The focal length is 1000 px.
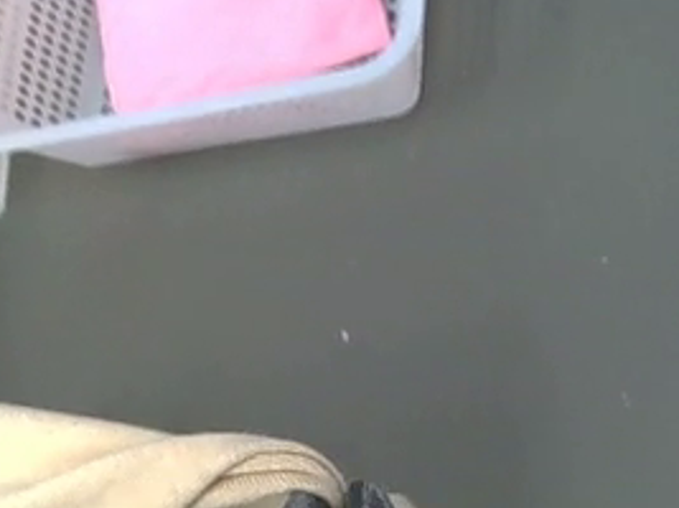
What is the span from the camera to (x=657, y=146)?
598mm

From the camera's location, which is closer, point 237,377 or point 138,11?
point 237,377

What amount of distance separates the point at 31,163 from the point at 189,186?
0.525 ft

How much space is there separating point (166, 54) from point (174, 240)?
0.141 metres

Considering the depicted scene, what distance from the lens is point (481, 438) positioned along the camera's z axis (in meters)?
0.575

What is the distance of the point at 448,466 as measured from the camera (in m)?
0.577

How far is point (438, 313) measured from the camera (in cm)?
61.7

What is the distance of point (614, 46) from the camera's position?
636 mm

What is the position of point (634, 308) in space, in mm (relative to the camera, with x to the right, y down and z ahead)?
(169, 31, 566)

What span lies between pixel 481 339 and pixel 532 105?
157mm

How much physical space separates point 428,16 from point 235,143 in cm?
16.3

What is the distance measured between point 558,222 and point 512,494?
0.549ft

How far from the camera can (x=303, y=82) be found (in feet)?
1.981

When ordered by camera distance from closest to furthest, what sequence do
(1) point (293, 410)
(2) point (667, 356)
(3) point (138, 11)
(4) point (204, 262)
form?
(2) point (667, 356) < (1) point (293, 410) < (4) point (204, 262) < (3) point (138, 11)

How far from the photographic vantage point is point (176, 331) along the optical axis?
0.696 m

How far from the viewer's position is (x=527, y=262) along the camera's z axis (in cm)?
60.6

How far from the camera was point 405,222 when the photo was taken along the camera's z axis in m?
0.651

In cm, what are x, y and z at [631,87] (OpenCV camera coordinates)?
(17.9, -10.1, 62.0)

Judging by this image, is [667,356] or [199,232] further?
[199,232]

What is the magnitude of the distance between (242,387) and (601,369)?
23.4cm

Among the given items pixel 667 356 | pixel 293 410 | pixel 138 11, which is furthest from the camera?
pixel 138 11

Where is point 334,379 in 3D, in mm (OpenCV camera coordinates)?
(-3, 80, 630)
